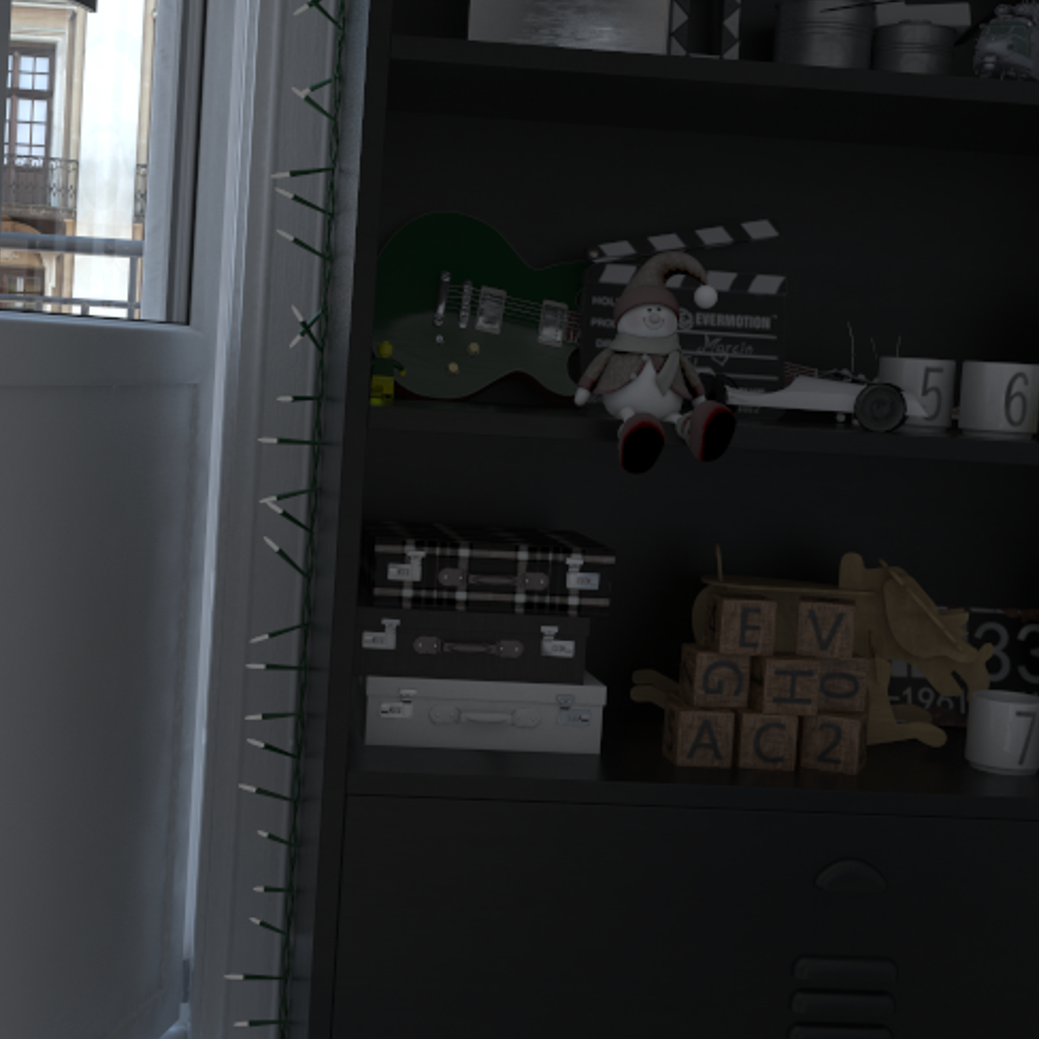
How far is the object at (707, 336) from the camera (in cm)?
183.0
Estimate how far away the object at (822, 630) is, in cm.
182.7
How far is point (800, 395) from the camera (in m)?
1.667
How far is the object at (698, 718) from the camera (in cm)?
174.1
